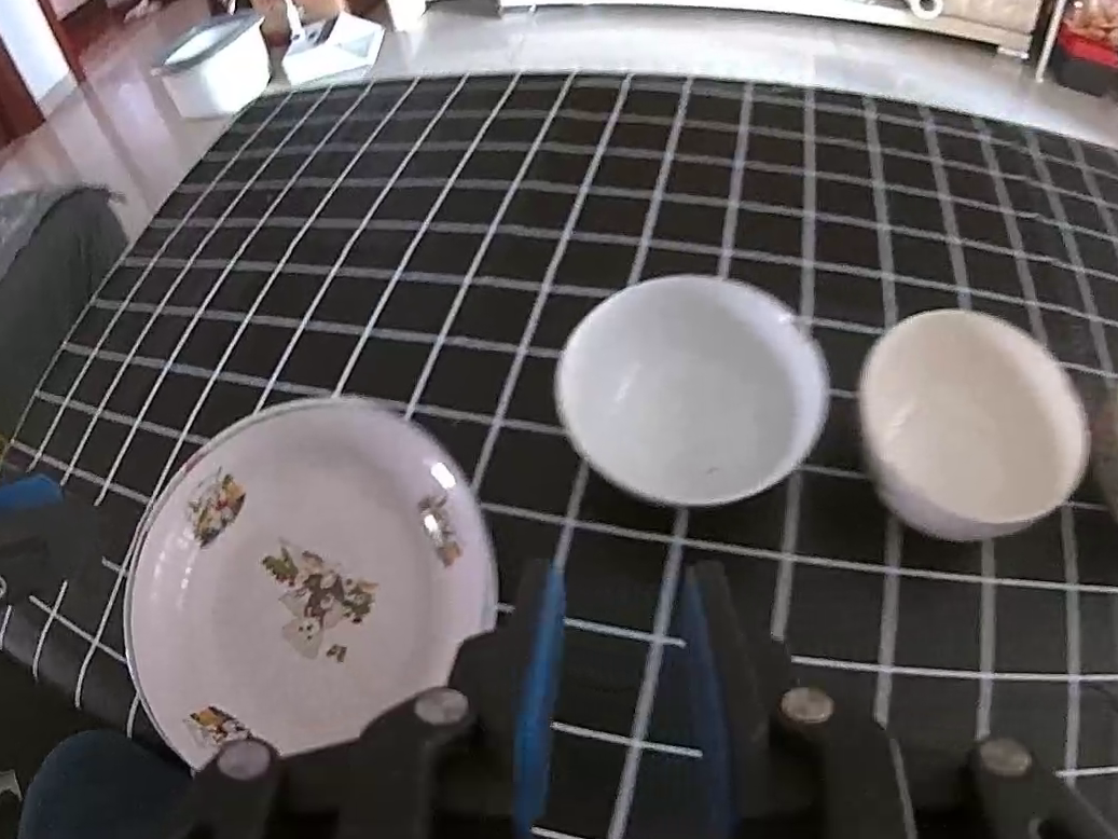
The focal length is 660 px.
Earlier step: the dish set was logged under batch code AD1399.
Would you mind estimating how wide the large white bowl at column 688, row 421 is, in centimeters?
Around 11.8 centimeters.

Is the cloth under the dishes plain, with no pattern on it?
No, the cloth has a grid of light lines on it.

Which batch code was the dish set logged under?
Batch code AD1399.

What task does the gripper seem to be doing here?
It seems to be getting ready to pick up or arrange the dishes, though it isn't holding any of them yet.

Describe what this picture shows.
A dark gripper with blue inner pads reaches over a black cloth with a light grid, where a plate with cartoon-like pictures and two plain pale bowls are set out.

